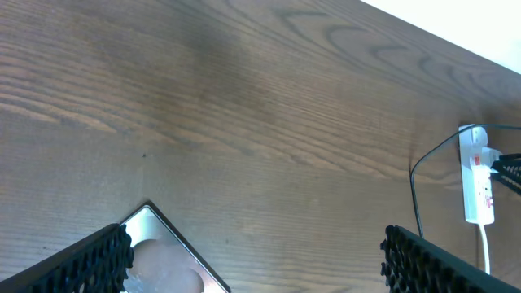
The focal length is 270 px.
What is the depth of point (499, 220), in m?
0.60
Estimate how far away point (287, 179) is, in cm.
40.4
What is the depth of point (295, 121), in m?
0.43
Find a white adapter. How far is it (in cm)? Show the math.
Pixel: (478, 155)
Edges: (479, 127), (485, 224)
Size in the image = sqrt((485 - 479)^2 + (224 - 127)^2) = 97 px
Physical size: about 20.6 cm
Depth = focal length * physical size / size in the image = 270 * 20.6 / 97 = 57.3 cm
